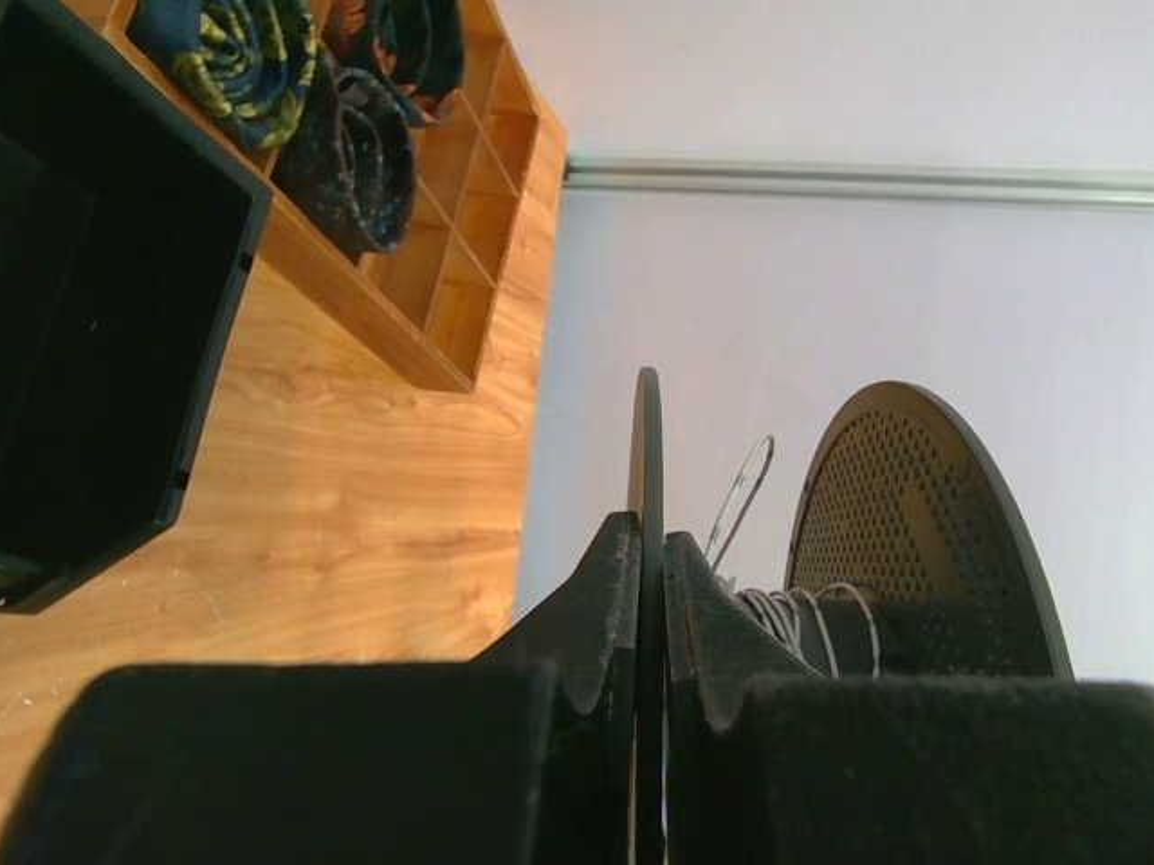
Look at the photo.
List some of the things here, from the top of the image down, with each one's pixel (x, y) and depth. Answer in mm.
rolled patterned necktie: [247, 65], 347 mm
rolled patterned necktie: [348, 164], 430 mm
wooden compartment tray: [424, 307], 519 mm
black perforated disc: [902, 503], 194 mm

